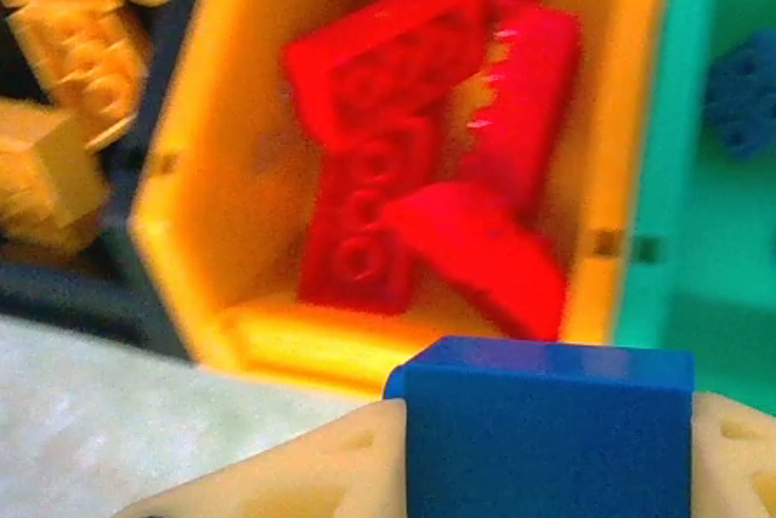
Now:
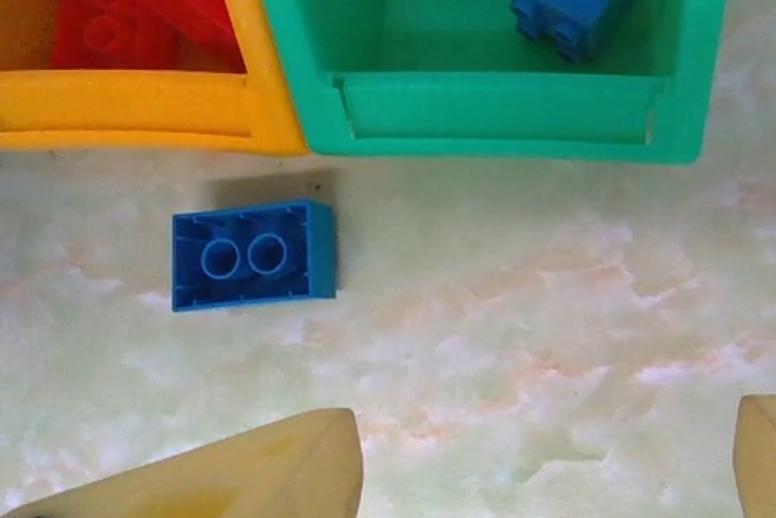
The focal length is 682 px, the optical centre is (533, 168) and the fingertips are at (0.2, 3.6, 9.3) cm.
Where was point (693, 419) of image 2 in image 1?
out of view
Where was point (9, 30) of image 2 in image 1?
[268, 250]
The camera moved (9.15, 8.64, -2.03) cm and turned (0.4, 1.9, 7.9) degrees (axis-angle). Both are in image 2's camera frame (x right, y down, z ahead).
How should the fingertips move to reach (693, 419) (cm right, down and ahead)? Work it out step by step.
In image 1: out of view, so can't triangulate
Estimated depth ≈ 21.5 cm
Right of the camera = (x − centre x) × depth ÷ focal length = (693 − 533) × 21.5 ÷ 682 = 5.0 cm
Down from the camera = (y − centre y) × depth ÷ focal length = (419 − 168) × 21.5 ÷ 682 = 7.9 cm
Offset = (right, down, depth) − fingertips = (5.0, 7.9, 21.5) − (0.2, 3.6, 9.3) = (4.8, 4.3, 12.2) cm
Would the fingertips close on that exact spot? no
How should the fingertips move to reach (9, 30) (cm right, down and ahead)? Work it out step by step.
In image 1: (268, 250)
Lens distortion: small
Without the rotation = (268, 250) rotated by (-0.4, -1.9, -7.9) degrees = (256, 294)
Shift in y = 294 − 30 = 264 px
Pixels from centre = 294 − 168 = 126 px
Depth = (focal length × move down − pixels from centre × move ahead) ÷ shift = (682 × 8.64 − 126 × (-2.03)) ÷ 264 = (5892.48 − (-255.78)) ÷ 264 = 6148.26 ÷ 264 = 23.3 cm
Right of the camera ≈ -18.2 cm
Down from the camera ≈ -4.8 cm
Offset = (right, down, depth) − fingertips = (-18.2, -4.8, 23.3) − (0.2, 3.6, 9.3) = (-18.4, -8.4, 14.0) cm
Would the fingertips close on that exact spot? no
